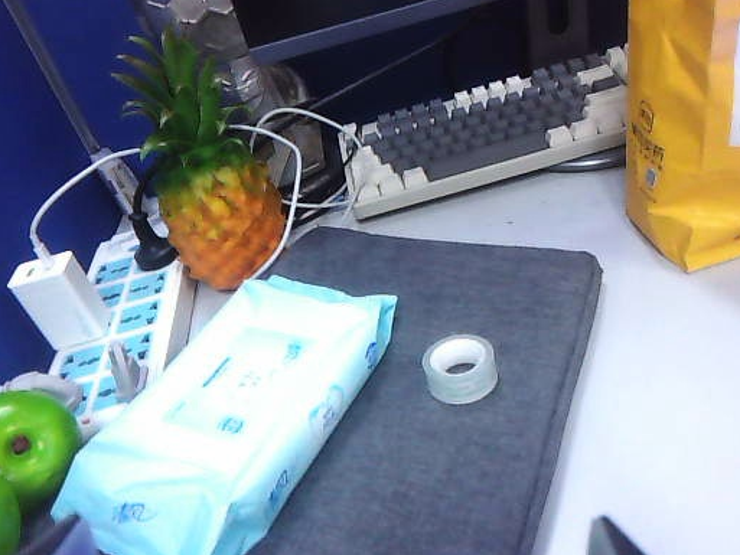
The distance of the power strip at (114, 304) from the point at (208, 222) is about 11.5 cm.
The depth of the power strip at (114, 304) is 58.2 cm.
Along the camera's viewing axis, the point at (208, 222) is 55.1 cm out.
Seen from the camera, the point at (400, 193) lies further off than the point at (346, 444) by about 21.6 cm.
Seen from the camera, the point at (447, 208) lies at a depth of 63.1 cm.
